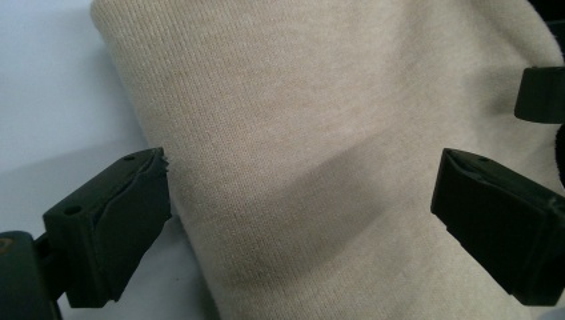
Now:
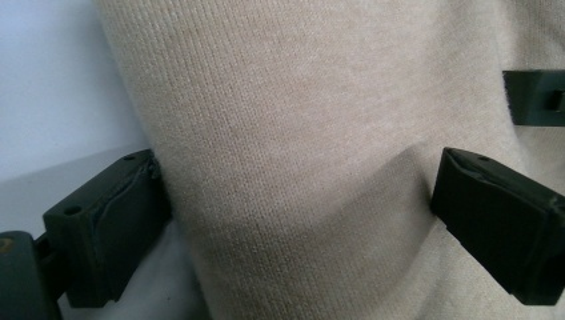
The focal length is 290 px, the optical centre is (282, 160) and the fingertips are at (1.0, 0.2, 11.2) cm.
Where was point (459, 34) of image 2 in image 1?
[415, 47]
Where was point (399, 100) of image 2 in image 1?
[359, 109]
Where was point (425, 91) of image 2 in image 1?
[385, 98]
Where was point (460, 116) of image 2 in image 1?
[416, 119]
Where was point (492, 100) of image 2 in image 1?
[445, 103]
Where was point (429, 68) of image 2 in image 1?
[389, 79]
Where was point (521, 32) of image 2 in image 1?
[481, 37]
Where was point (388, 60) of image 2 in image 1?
[348, 76]
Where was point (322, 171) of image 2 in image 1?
[284, 173]
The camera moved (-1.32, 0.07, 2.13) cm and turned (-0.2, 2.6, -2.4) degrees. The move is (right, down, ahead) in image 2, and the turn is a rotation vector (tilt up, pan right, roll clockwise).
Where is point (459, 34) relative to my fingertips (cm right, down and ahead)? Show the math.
Match in image 1: (415, 47)
Lens distortion: small
Corrected for the turn = (415, 47) rotated by (0.2, -2.6, 2.4) degrees = (404, 53)
Disparity in x = 404 − 459 = -55 px
Pixels from centre = 404 − 282 = 122 px
Depth = (focal length × move right − pixels from centre × move ahead) / disparity = (290 × (-1.32) − 122 × 2.13) / (-55) = (-382.8 − 259.86) / (-55) = -642.66 / (-55) = 11.7 cm
Right of the camera = (x − centre x) × depth / focal length = (459 − 282) × 11.7 / 290 = 7.1 cm
Down from the camera = (y − centre y) × depth / focal length = (34 − 160) × 11.7 / 290 = -5.1 cm
From the fingertips = (right, down, depth) − fingertips = (7.1, -5.1, 11.7) − (1.0, 0.2, 11.2) = (6.1, -5.3, 0.5) cm
Is that point where the fingertips would close? no
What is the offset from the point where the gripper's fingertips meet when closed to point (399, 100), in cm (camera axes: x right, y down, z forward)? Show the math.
Match in image 1: (359, 109)
Lens distortion: small
Corrected for the turn = (359, 109) rotated by (0.2, -2.6, 2.4) degrees = (347, 111)
Disparity in x = 347 − 399 = -52 px
Pixels from centre = 347 − 282 = 65 px
Depth = (focal length × move right − pixels from centre × move ahead) / disparity = (290 × (-1.32) − 65 × 2.13) / (-52) = (-382.8 − 138.45) / (-52) = -521.25 / (-52) = 10.0 cm
Right of the camera = (x − centre x) × depth / focal length = (399 − 282) × 10.0 / 290 = 4.0 cm
Down from the camera = (y − centre y) × depth / focal length = (100 − 160) × 10.0 / 290 = -2.1 cm
From the fingertips = (right, down, depth) − fingertips = (4.0, -2.1, 10.0) − (1.0, 0.2, 11.2) = (3.0, -2.3, -1.2) cm
Is that point where the fingertips would close? no
